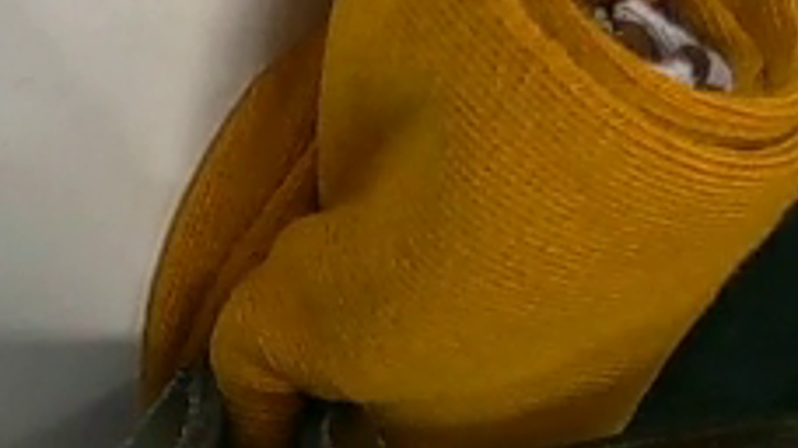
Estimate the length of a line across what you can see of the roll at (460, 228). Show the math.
Actual span: about 5.2 cm
Endpoints: (227, 122), (689, 332)
Span in the image = sqrt((689 - 227)^2 + (332 - 122)^2) = 507 px
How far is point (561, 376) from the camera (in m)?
0.138
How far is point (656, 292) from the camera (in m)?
0.131
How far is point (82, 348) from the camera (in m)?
0.140
